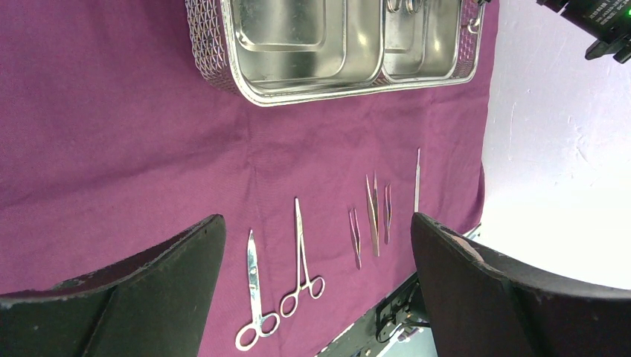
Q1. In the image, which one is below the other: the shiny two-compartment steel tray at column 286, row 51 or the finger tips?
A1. The finger tips appear below the shiny two-compartment steel tray at column 286, row 51 in the image.

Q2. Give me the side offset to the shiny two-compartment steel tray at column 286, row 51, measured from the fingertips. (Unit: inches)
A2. Around 1.0 in left.

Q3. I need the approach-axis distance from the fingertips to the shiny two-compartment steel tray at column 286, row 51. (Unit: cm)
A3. 18.1 cm ahead.

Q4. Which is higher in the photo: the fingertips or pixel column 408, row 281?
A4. The fingertips are higher in the photo.

